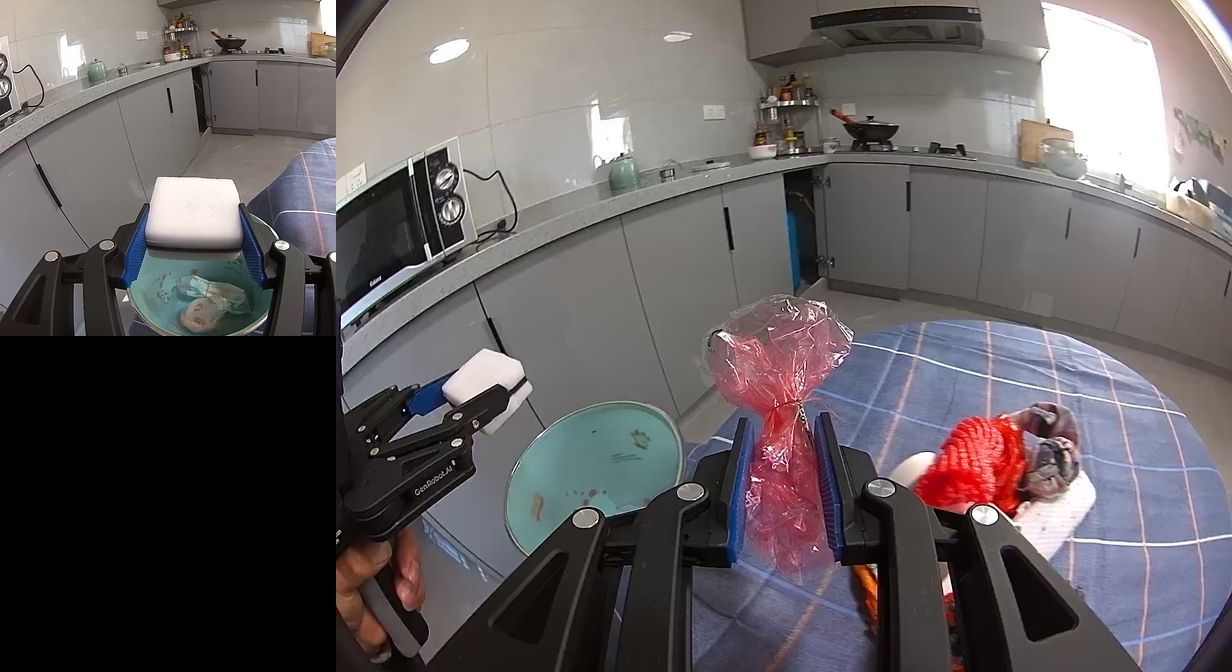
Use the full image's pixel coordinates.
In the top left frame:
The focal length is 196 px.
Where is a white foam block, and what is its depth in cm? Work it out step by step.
Pixel: (193, 210)
Opposite edges: (148, 212), (239, 214)
Size in the image = sqrt((239 - 148)^2 + (214 - 212)^2) = 91 px
Real size: about 5.2 cm
Depth = focal length * real size / size in the image = 196 * 5.2 / 91 = 11.2 cm
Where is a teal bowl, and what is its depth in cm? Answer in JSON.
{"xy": [161, 325], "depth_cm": 17.3}
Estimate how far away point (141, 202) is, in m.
0.90
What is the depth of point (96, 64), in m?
1.03
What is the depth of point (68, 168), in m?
0.50
